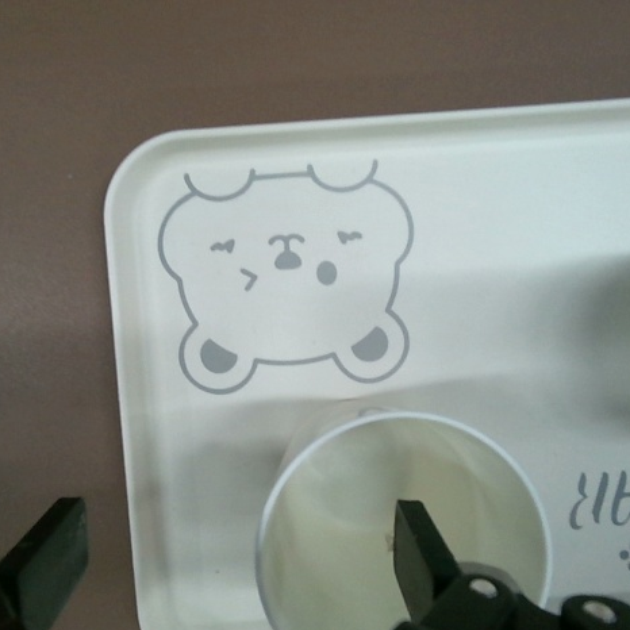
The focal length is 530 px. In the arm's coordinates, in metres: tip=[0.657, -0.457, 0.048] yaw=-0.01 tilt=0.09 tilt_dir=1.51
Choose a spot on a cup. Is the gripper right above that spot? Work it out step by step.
Cup: pixel (327, 584)
Going straight down, the gripper lands at: (248, 481)
Error right in the image ≈ 0.029 m
Error up in the image ≈ -0.031 m
Image right, in the arm's axes = (cos(yaw), sin(yaw)) = (cos(-0.01), sin(-0.01)) = (1.000, -0.010)
Image up, in the arm's axes = (-sin(yaw), cos(yaw)) = (0.010, 1.000)
Move = error right × image right + error up × image up = 0.029 × (1.000, -0.010) + (-0.031) × (0.010, 1.000) = (0.029, -0.031) m
New position = tip + move = (0.657, -0.457) + (0.029, -0.031) = (0.686, -0.488) m
Distance to move = √(0.029² + (-0.031)²) = 0.042 m
Lined up (within 0.02 m)? 0.042 ≥ 0.02, so no
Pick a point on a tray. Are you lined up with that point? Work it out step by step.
Tray: pixel (487, 262)
Going straight down, the gripper lands at: (248, 481)
Error right in the image ≈ 0.099 m
Error up in the image ≈ 0.088 m
Image right, in the arm's axes = (cos(yaw), sin(yaw)) = (cos(-0.01), sin(-0.01)) = (1.000, -0.010)
Image up, in the arm's axes = (-sin(yaw), cos(yaw)) = (0.010, 1.000)
Move = error right × image right + error up × image up = 0.099 × (1.000, -0.010) + 0.088 × (0.010, 1.000) = (0.100, 0.087) m
New position = tip + move = (0.657, -0.457) + (0.100, 0.087) = (0.757, -0.370) m
Distance to move = √(0.100² + 0.087²) = 0.133 m
Lined up (within 0.02 m)? 0.133 ≥ 0.02, so no
